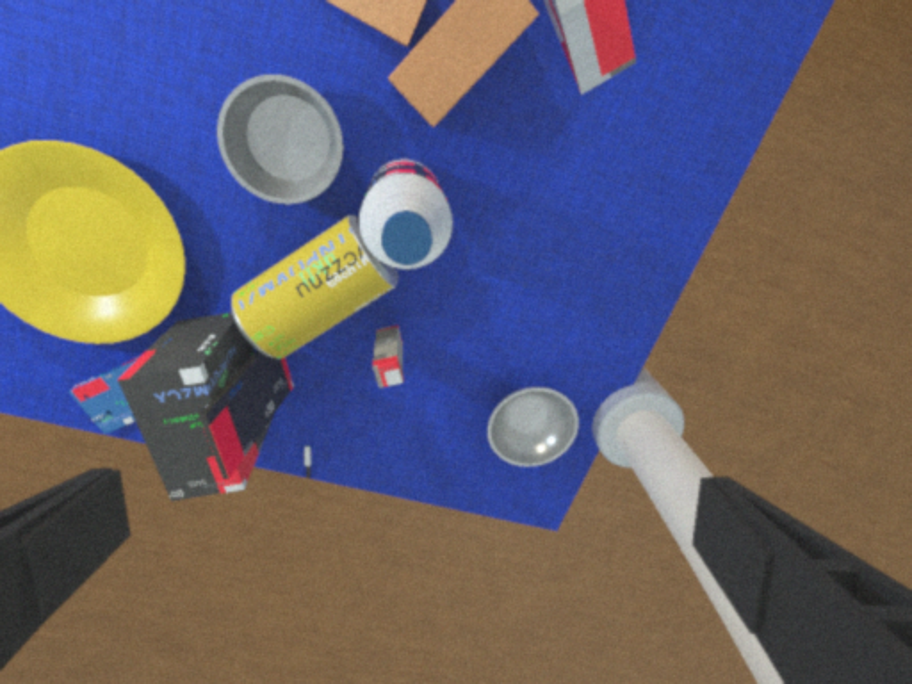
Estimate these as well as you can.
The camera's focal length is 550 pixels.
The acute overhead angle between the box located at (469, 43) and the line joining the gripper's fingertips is 45°.
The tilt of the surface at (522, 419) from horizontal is 0°.
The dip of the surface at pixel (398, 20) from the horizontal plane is 9°.
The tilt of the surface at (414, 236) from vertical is 90°.
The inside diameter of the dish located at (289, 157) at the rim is 8 cm.
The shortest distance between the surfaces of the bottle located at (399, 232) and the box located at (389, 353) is 8 cm.
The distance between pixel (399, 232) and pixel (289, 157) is 17 cm.
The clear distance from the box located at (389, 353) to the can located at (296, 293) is 3 cm.
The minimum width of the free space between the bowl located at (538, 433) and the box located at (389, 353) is 10 cm.
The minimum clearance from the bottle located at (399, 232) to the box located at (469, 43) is 3 cm.
